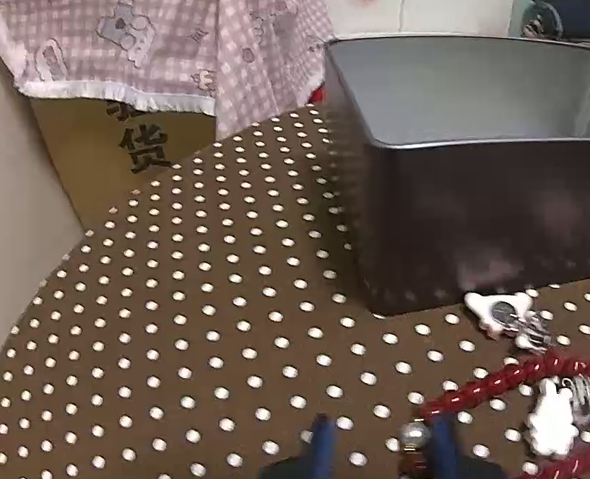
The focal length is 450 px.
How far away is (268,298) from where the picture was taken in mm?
167

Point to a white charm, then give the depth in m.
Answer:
(552,428), 0.107 m

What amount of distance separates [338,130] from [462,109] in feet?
0.266

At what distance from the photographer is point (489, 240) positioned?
134 mm

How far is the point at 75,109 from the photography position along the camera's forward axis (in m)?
0.768

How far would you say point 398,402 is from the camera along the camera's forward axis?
0.424ft

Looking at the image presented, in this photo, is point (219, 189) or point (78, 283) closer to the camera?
point (78, 283)

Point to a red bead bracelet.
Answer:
(502, 382)

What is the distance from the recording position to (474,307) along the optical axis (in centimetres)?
14.4

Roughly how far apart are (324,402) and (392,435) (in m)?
0.024

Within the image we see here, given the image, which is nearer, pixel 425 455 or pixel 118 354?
pixel 425 455

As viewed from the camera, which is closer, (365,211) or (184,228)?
(365,211)

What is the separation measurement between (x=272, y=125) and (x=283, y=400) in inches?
6.93

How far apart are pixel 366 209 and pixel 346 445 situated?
70 millimetres

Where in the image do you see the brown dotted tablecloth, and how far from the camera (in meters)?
(170,351), 0.155 meters

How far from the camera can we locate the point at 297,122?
0.265 meters

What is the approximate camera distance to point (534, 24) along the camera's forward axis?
1168 millimetres

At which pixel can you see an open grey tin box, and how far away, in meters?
[531, 207], 0.125 meters

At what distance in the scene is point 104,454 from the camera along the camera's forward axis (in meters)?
0.128

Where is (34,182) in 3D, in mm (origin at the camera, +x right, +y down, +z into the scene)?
(-532, -134, 793)

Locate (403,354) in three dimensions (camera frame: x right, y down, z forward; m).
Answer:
(0.036, 0.038, 0.141)
